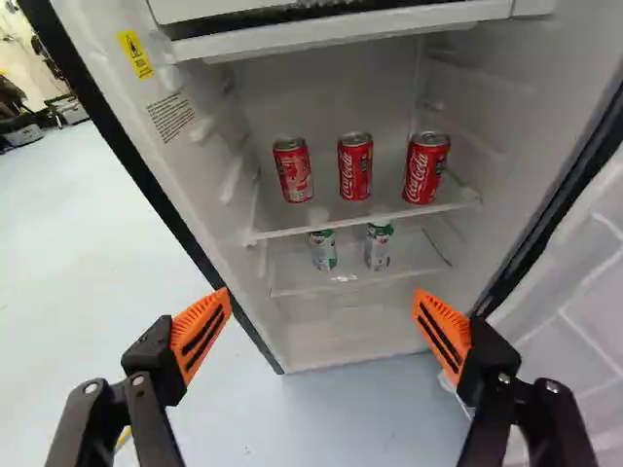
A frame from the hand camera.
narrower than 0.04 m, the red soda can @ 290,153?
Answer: no
